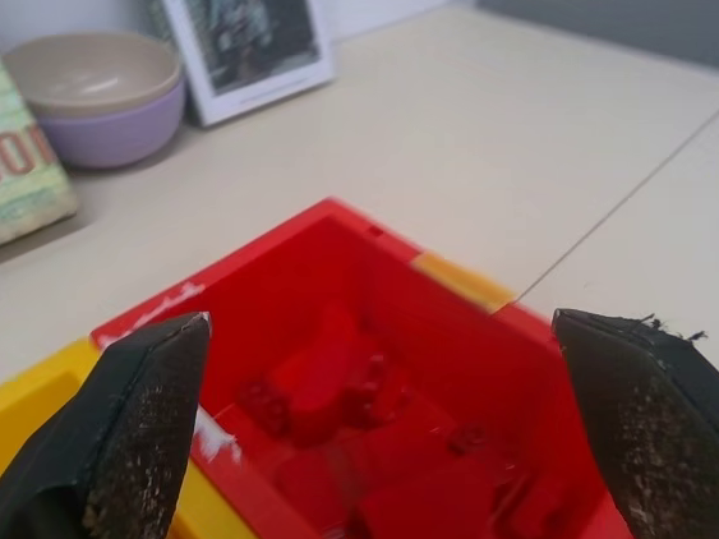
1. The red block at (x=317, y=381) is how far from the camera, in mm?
It's roughly 218 mm from the lens.
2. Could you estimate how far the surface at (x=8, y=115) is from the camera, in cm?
About 31.0 cm.
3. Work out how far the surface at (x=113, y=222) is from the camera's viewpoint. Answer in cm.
Roughly 35.4 cm from the viewpoint.
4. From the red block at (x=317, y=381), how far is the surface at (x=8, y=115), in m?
My estimate is 0.266 m.
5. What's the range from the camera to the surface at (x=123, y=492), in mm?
Roughly 62 mm.
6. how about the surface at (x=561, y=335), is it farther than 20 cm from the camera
No
